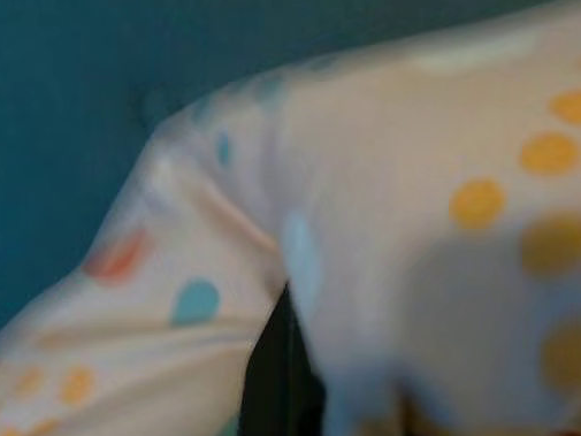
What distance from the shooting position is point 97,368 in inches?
4.13

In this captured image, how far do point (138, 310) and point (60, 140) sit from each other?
0.605 ft

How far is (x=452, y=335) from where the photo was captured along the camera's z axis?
0.190 feet

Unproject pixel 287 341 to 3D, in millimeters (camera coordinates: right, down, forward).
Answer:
(0, 18, 68)

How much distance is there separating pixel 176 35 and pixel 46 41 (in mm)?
67

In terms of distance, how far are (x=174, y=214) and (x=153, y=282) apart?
0.056 feet

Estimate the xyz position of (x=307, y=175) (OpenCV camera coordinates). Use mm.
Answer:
(3, -6, 70)

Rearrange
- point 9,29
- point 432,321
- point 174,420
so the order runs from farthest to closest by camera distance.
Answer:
point 9,29
point 174,420
point 432,321

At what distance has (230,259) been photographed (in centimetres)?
10.7

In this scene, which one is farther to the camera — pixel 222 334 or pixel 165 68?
pixel 165 68

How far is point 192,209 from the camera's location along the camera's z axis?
11.3 cm

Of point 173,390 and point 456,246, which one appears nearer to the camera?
point 456,246

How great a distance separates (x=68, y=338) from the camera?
105 mm

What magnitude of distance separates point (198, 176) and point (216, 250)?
2.0 centimetres

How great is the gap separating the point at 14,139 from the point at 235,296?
205mm

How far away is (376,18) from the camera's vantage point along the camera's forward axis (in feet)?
1.012

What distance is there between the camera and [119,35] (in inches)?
10.11

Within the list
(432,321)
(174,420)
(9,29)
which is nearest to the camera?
(432,321)

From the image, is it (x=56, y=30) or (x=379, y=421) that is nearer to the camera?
(x=379, y=421)

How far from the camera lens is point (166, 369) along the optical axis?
0.107 metres

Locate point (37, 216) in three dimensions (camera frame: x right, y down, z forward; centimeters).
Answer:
(-13.8, -0.1, 25.8)

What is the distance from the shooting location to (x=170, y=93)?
271 millimetres

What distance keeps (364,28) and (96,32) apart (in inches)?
6.49
